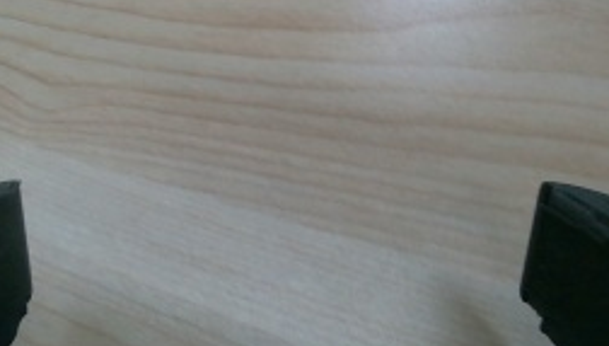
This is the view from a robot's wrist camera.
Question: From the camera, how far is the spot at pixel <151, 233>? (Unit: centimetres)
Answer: Roughly 11.3 centimetres from the viewpoint.

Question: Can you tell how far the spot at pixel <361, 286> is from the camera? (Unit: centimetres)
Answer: 11.2 centimetres from the camera.

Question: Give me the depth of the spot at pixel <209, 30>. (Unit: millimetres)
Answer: It's about 146 millimetres away.

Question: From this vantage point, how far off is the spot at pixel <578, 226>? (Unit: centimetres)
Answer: 8.3 centimetres.

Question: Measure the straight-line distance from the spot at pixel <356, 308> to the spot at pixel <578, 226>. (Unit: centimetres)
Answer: Around 4.4 centimetres.

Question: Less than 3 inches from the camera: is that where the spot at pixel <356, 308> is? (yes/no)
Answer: No

